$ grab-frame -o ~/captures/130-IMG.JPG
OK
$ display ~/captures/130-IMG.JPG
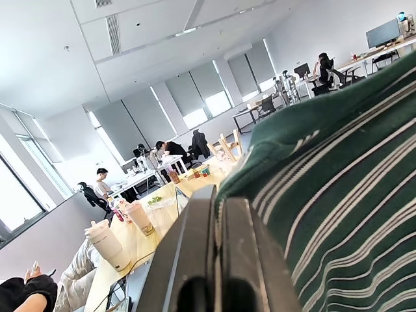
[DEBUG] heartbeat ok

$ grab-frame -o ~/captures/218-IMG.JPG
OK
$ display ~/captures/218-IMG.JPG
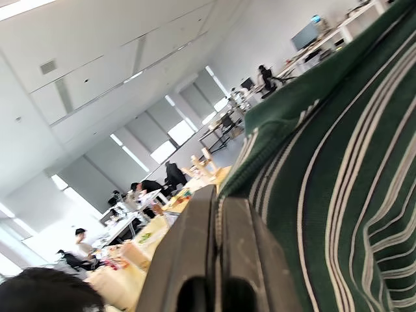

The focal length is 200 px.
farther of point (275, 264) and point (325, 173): point (325, 173)
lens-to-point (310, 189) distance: 9cm
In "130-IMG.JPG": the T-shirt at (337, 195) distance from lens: 9cm
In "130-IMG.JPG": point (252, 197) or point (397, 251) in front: point (252, 197)
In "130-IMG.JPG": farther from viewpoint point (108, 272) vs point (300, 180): point (108, 272)
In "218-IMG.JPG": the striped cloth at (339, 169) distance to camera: 9cm
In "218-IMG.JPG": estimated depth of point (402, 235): 11cm
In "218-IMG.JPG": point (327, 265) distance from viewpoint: 10cm
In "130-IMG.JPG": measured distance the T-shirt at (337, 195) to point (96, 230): 91cm
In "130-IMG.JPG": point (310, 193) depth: 9cm
